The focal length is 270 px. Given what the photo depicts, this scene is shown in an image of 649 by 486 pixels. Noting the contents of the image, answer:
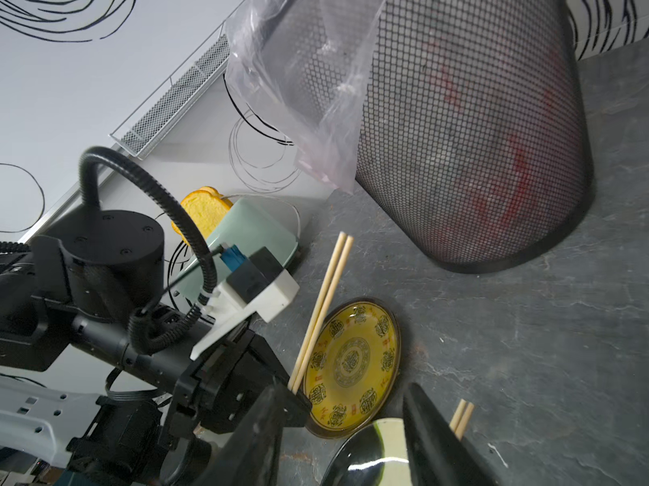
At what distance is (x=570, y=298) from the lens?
0.200 meters

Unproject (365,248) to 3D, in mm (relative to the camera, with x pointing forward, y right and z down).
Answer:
(445, 69, 9)

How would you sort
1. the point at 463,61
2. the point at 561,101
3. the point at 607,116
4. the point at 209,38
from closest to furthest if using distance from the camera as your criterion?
the point at 463,61, the point at 561,101, the point at 607,116, the point at 209,38

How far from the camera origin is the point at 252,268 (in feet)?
0.606

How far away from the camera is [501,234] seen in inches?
8.86

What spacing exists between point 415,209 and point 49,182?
69.0cm

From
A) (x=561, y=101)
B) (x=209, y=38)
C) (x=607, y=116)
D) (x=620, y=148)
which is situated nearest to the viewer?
(x=561, y=101)

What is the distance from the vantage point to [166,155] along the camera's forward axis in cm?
62.6

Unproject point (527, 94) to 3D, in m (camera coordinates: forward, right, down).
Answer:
(0.166, 0.131, -0.089)

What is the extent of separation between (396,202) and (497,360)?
14.7cm

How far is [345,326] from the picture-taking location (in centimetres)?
35.6

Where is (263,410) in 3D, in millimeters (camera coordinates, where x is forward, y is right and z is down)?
(80, -17, 45)

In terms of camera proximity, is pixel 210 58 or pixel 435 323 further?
pixel 210 58

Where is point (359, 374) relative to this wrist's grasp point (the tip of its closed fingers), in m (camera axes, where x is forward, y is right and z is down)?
(0.201, 0.032, 0.084)

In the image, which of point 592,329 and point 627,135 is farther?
point 627,135

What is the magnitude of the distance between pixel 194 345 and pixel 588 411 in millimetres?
272

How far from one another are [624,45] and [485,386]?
423 millimetres

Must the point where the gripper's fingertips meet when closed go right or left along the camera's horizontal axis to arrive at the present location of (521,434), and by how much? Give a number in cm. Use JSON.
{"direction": "right", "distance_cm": 12.7}

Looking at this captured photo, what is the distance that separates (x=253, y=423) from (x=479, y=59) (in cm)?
19.8

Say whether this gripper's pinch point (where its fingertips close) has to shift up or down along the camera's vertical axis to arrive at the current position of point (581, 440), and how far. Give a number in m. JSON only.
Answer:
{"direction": "down", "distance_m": 0.061}

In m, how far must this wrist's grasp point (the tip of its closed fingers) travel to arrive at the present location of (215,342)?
0.155

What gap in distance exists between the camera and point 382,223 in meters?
0.455

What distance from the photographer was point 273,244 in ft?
1.843

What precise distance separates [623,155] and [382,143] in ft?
0.778

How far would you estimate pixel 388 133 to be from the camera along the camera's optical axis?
0.186 meters

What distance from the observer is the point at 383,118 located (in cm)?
17.9
